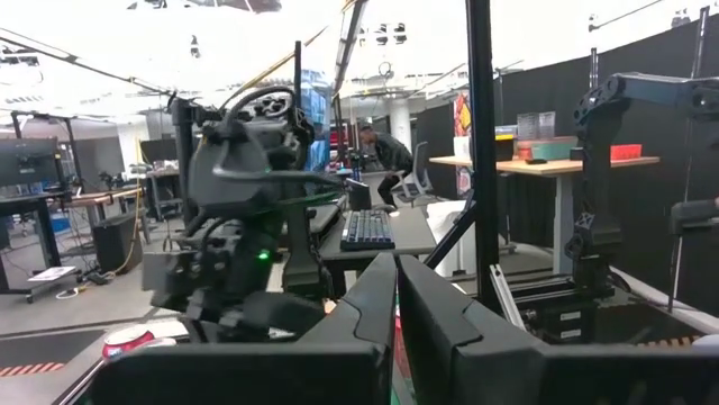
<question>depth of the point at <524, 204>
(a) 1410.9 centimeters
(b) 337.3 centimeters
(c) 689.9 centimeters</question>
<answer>b</answer>
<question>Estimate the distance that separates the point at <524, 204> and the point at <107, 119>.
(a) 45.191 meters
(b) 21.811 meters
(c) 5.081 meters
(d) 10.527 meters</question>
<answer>c</answer>
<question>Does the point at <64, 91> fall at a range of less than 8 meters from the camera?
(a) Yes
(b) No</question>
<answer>a</answer>
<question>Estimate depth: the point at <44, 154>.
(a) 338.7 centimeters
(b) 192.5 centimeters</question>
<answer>a</answer>
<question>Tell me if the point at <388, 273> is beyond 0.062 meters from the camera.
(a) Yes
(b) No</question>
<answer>a</answer>
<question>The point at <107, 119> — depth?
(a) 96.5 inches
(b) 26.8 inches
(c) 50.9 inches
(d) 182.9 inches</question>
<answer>d</answer>
